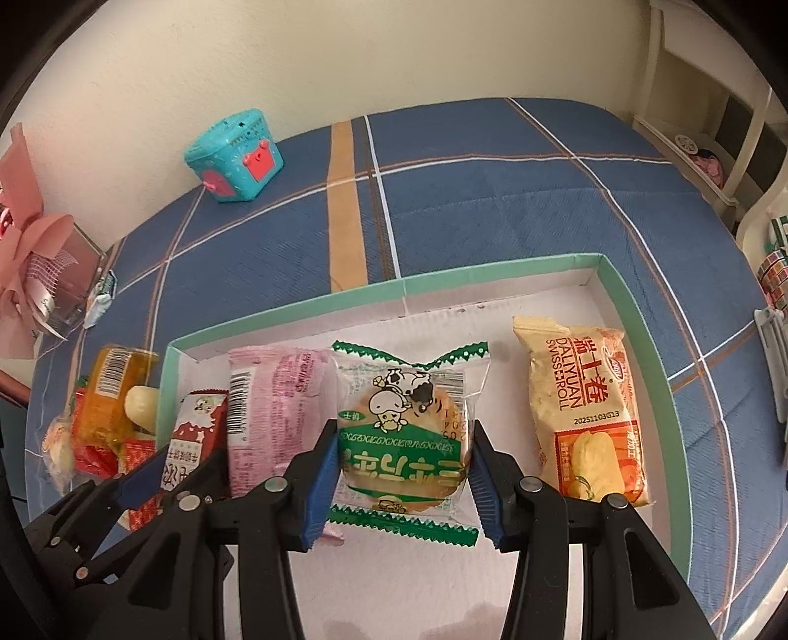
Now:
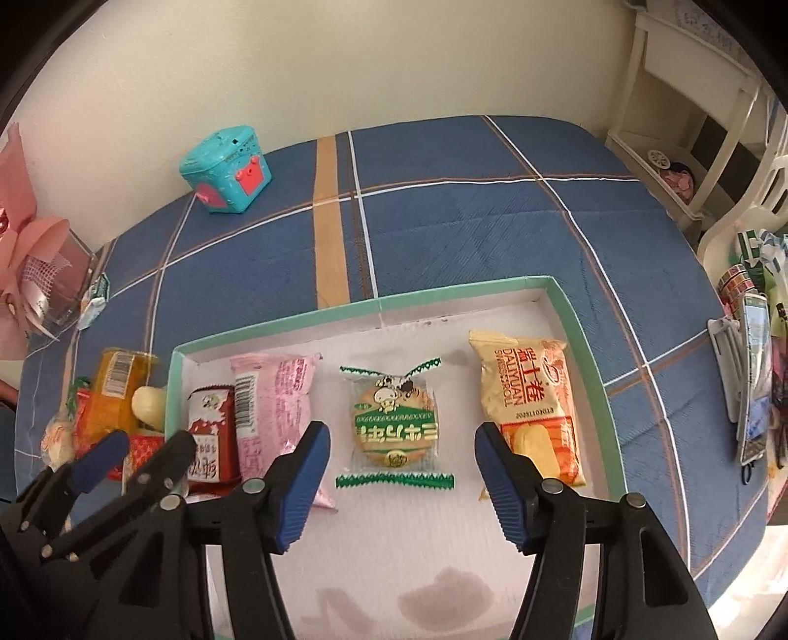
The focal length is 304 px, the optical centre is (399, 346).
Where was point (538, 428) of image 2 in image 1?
[601, 436]
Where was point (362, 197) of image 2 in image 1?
[381, 176]
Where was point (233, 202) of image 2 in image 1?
[241, 188]
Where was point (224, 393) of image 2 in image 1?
[221, 397]
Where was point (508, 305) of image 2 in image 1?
[553, 289]
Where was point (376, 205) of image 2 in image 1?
[396, 183]
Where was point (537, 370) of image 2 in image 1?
[598, 364]
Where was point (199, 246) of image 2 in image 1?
[206, 236]
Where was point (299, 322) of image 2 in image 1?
[308, 310]
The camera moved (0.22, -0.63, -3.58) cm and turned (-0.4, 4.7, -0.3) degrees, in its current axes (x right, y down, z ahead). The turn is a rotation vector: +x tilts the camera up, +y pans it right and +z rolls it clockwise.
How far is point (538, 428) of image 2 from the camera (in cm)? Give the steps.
Same point in image 1: (601, 436)
Lens distortion: too large to triangulate
Depth ≈ 14.7 cm
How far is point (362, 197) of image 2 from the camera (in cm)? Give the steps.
Same point in image 1: (381, 176)
Lens distortion: too large to triangulate
Depth ≈ 27.1 cm
